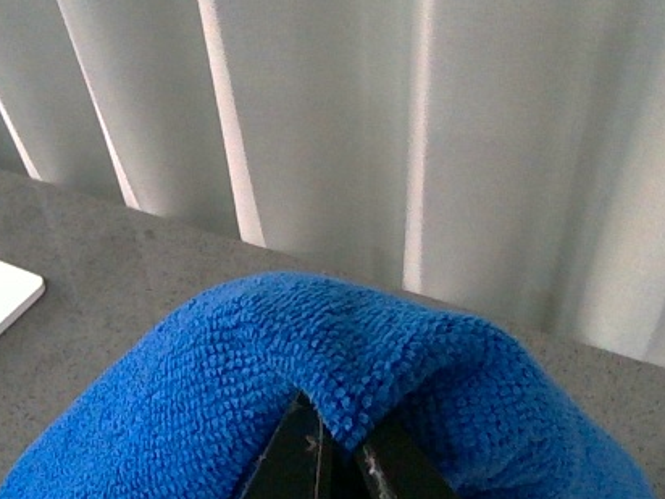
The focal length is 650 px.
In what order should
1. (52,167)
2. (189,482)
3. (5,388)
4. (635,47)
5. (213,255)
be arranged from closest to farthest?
(189,482)
(635,47)
(5,388)
(213,255)
(52,167)

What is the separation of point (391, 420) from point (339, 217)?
18.73 inches

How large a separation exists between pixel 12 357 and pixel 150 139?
223mm

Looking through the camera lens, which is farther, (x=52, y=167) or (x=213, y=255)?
(x=52, y=167)

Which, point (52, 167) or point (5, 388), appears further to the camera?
point (52, 167)

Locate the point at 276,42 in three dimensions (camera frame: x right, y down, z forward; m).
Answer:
(-0.039, -0.144, 0.447)

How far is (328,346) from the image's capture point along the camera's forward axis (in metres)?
0.089

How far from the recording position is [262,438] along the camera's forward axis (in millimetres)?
91

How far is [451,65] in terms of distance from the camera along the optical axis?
0.387 metres

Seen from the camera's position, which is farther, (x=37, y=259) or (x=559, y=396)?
(x=37, y=259)

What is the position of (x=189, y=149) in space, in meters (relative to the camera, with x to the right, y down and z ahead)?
(-0.132, -0.092, 0.582)

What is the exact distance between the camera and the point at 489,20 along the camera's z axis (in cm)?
37.1

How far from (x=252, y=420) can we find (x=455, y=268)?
427 mm

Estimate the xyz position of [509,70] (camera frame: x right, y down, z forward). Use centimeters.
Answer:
(10.4, -10.7, 39.6)

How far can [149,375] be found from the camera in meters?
0.105

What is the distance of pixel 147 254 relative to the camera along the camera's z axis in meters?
0.571

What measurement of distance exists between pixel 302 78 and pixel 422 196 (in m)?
0.121

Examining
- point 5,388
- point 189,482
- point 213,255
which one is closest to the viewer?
point 189,482

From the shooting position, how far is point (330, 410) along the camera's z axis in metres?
0.083

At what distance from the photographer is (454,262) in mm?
500

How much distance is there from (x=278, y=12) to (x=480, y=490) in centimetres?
39.2

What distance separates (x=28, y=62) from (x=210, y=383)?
587 mm

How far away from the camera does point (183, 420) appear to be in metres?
0.096
